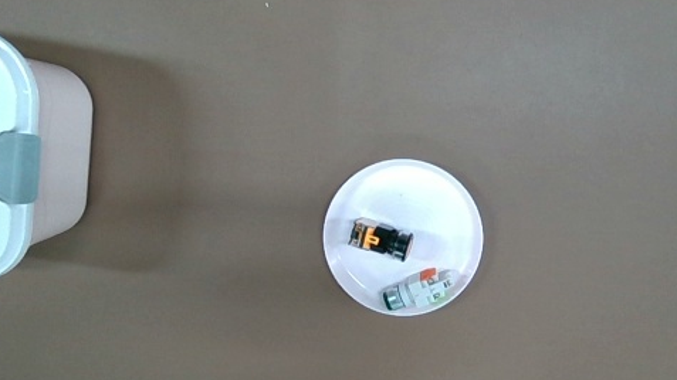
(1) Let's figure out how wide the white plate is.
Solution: The white plate is approximately 18.3 cm in width.
